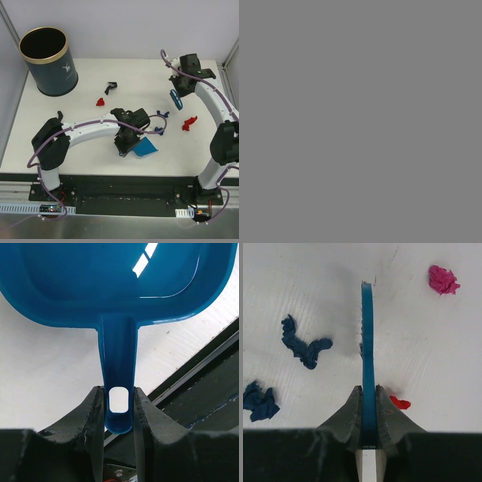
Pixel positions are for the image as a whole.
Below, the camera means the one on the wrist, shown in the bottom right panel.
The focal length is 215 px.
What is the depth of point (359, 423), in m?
0.081
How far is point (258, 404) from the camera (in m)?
0.279
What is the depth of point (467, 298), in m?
0.301
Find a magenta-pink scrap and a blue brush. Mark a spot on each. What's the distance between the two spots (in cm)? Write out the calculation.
Magenta-pink scrap: at (443, 279), depth ≈ 26.2 cm
Blue brush: at (367, 333), depth ≈ 12.6 cm
Difference across the image ≈ 12.4 cm
Depth difference = 26.2 - 12.6 = 13.6 cm
Straight-line distance = √(difference across the image² + depth difference²) = √(12.4² + 13.6²) = 18.4 cm
